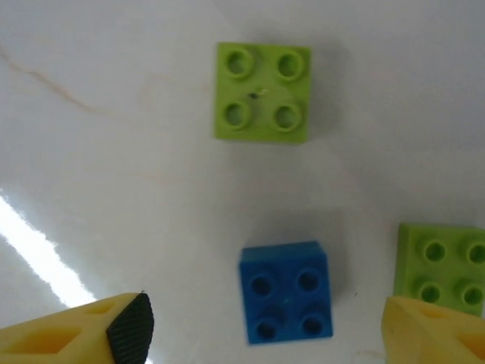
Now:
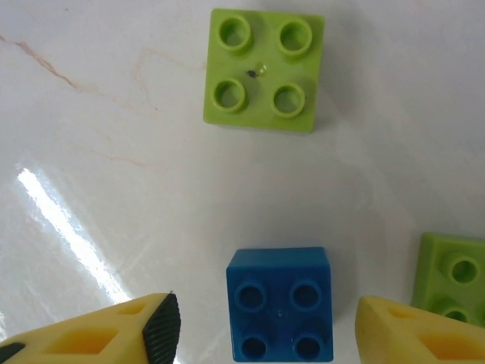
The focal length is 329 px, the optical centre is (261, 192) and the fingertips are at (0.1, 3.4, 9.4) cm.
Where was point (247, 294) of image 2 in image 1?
[258, 284]
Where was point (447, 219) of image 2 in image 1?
[418, 210]
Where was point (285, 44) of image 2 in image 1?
[281, 71]
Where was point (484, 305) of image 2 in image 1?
[453, 279]
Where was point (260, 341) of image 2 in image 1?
[271, 324]
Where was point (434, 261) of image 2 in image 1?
[410, 246]
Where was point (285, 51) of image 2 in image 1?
[282, 77]
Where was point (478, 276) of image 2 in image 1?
[446, 255]
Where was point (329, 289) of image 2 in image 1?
[327, 274]
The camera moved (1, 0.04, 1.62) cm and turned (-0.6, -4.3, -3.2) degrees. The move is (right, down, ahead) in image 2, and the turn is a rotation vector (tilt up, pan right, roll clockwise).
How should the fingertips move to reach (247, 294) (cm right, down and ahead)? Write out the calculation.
Match in image 1: (258, 284)
Lens distortion: small
Corrected for the turn = (258, 284) rotated by (0.6, 4.3, 3.2) degrees = (278, 281)
Disparity in x = 278 - 247 = 31 px
Pixels from centre = 278 - 261 = 17 px
Depth = (focal length * move right - pixels from centre * move ahead) / disparity = (329 * 1 - 17 * 1.62) / 31 = (329 - 27.54) / 31 = 301.46 / 31 = 9.7 cm
Right of the camera = (x - centre x) * depth / focal length = (247 - 261) * 9.7 / 329 = -0.4 cm
Down from the camera = (y - centre y) * depth / focal length = (294 - 192) * 9.7 / 329 = 3.0 cm
Offset = (right, down, depth) - fingertips = (-0.4, 3.0, 9.7) - (0.1, 3.4, 9.4) = (-0.5, -0.4, 0.3) cm
Would the fingertips close on that exact spot? yes
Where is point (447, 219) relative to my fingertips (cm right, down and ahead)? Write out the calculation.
Match in image 1: (418, 210)
Lens distortion: small
Corrected for the turn = (418, 210) rotated by (0.6, 4.3, 3.2) degrees = (448, 217)
Disparity in y = 217 - 219 = -2 px, too small to triangulate
Estimated depth: about 10.9 cm
Right of the camera = (x - centre x) * depth / focal length = (447 - 261) * 10.9 / 329 = 6.2 cm
Down from the camera = (y - centre y) * depth / focal length = (219 - 192) * 10.9 / 329 = 0.9 cm
Offset = (right, down, depth) - fingertips = (6.2, 0.9, 10.9) - (0.1, 3.4, 9.4) = (6.1, -2.5, 1.5) cm
Would the fingertips close on that exact spot? no
